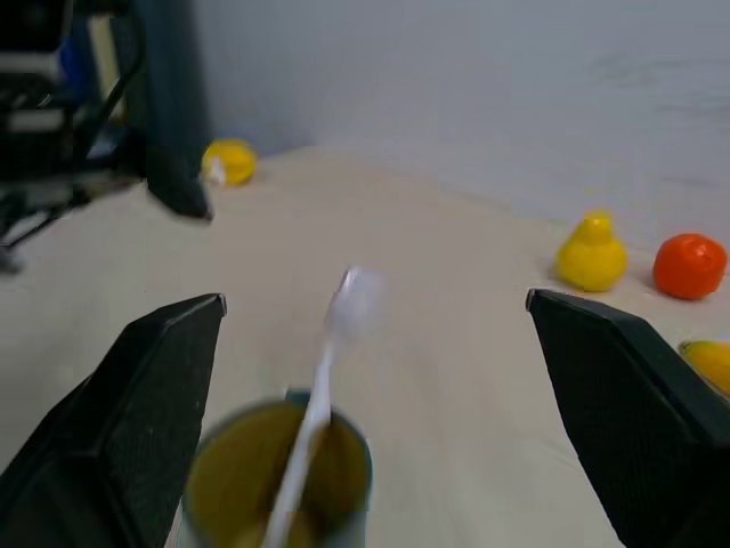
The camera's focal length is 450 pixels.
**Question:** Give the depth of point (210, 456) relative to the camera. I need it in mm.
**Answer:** 179 mm.

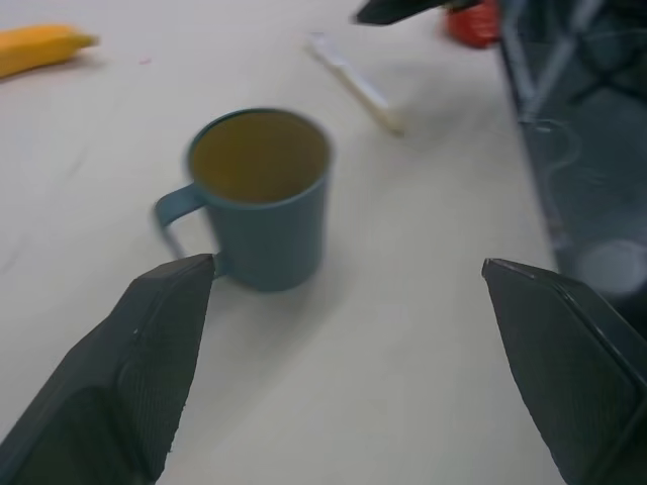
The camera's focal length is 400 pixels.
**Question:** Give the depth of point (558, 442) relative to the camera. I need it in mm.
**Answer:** 73 mm.

